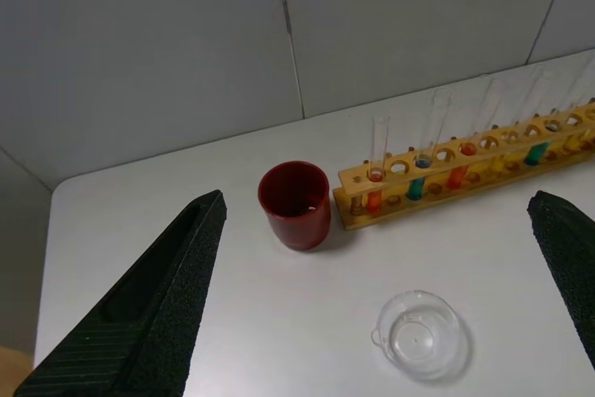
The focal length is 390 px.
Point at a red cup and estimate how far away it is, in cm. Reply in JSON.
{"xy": [293, 196], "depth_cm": 52.1}
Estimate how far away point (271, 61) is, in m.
0.537
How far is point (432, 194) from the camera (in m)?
0.543
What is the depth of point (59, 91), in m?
0.488
